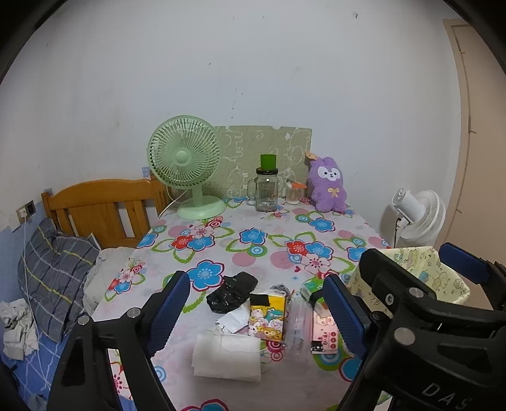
Q1. Now find how far the yellow tissue pack at column 268, row 316 is from the floral tablecloth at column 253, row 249.
A1. roughly 22.7 centimetres

Q2. how far away is the green desk fan at column 186, row 167 from the camera in this shot
A2. It's about 48.4 centimetres away.

Q3. Quick check: the black sock wider than 11 centimetres?
A3. No

Q4. If you measured from the camera, would the floral tablecloth or the white fan at column 417, row 211 be closer?
A4. The floral tablecloth, it seems.

